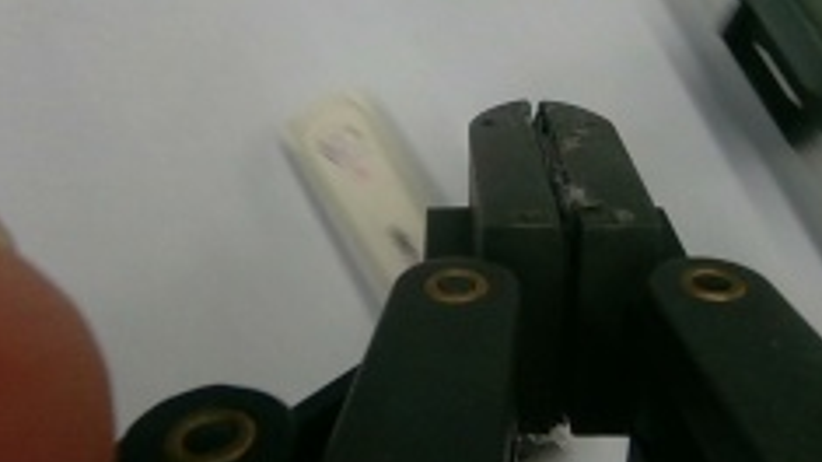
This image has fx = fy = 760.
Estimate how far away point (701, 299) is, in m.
0.07
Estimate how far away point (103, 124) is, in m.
0.14
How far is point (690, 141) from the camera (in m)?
0.14
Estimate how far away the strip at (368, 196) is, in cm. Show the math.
Real span ~ 1.9 cm
Edge pixels: (321, 222), (420, 169)
Span in pixels = sqrt((420 - 321)**2 + (222 - 169)**2) = 112 px
Depth = focal length * real span / span in pixels = 760 * 1.9 / 112 = 12.9 cm
